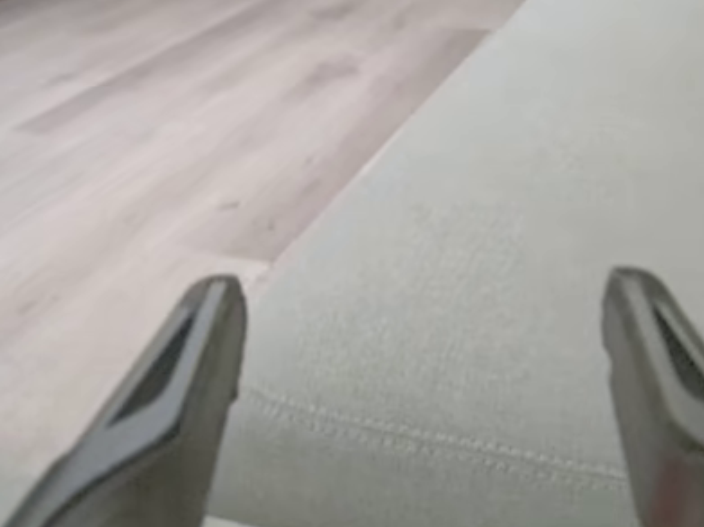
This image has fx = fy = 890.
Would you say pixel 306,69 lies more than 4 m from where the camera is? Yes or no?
no
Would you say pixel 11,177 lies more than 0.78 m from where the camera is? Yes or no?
yes
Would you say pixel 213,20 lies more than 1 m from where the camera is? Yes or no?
yes
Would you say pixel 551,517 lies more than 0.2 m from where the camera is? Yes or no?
yes
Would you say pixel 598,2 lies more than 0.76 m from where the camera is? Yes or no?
yes
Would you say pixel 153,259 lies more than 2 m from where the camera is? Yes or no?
no
